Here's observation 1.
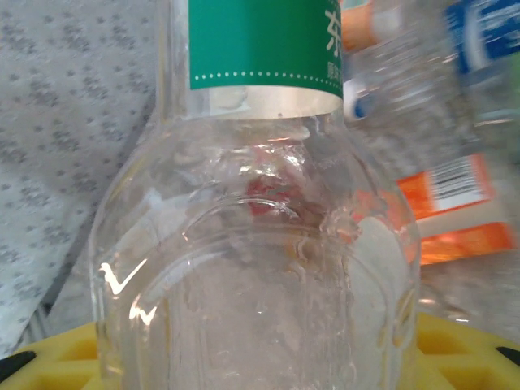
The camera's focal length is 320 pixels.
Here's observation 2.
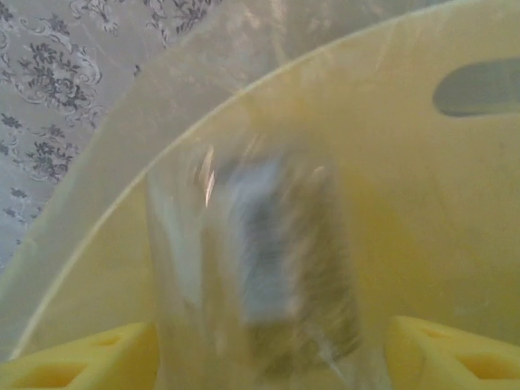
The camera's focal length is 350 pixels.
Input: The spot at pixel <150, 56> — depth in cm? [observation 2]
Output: 24.0
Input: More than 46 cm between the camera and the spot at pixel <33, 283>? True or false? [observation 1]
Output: True.
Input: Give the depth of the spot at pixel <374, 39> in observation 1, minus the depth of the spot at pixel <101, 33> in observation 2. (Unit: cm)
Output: 6.1
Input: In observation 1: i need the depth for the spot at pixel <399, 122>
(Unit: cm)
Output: 28.3
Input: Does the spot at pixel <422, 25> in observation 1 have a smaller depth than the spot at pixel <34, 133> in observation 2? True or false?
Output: True.
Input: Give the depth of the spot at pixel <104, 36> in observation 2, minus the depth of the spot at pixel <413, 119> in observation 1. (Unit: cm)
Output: -4.5
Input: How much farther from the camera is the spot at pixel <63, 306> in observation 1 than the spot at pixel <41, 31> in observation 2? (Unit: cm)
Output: 33.3
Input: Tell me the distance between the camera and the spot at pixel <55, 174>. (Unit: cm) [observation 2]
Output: 31.6
